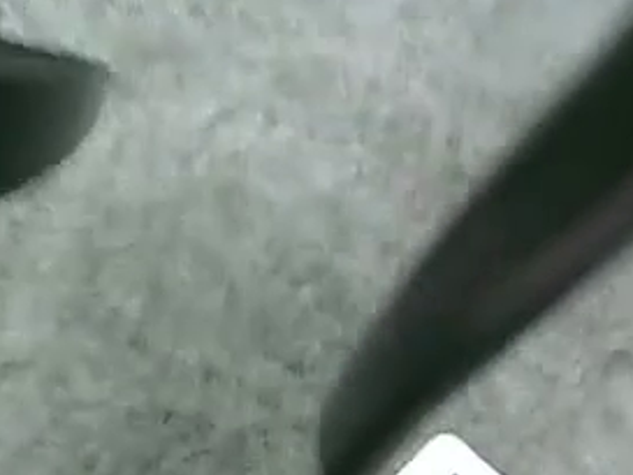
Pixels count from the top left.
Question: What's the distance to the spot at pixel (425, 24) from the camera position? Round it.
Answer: 11 inches

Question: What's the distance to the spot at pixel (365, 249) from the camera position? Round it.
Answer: 10 inches

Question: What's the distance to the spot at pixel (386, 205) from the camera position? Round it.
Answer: 10 inches

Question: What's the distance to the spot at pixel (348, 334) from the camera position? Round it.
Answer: 9 inches

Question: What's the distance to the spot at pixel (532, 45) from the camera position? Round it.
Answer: 11 inches

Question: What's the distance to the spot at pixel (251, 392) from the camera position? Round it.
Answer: 9 inches

